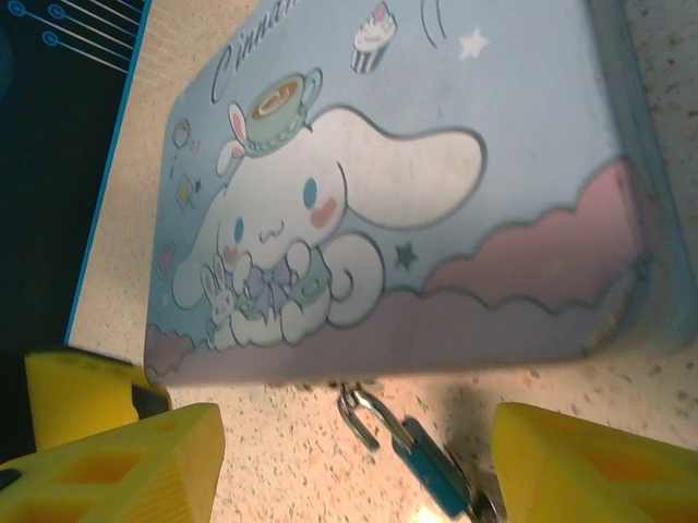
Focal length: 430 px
[INFO] lateral correction for the metal hasp @ (440, 474): right
[INFO] Vertical fingertip aim correction toward the metal hasp @ (440, 474) (wrist cam): down
[INFO] the metal hasp @ (440, 474) offset from the jaw tips along pointing direction: 2 centimeters
